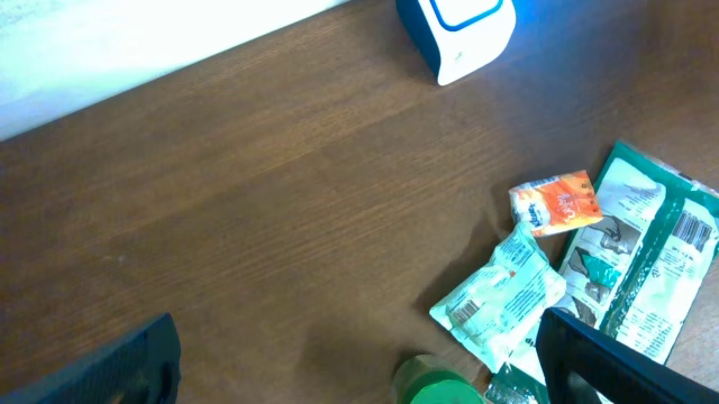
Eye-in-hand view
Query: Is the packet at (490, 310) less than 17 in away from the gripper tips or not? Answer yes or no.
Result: Yes.
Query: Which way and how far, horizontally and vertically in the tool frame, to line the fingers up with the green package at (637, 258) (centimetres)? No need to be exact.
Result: right by 28 / down by 14
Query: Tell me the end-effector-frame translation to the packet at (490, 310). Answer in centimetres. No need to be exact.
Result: right by 12 / down by 17 / forward by 19
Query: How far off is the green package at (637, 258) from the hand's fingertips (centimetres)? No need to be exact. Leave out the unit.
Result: 39
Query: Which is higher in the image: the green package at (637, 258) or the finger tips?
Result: The green package at (637, 258).
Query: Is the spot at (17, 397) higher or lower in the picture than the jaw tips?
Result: Lower.
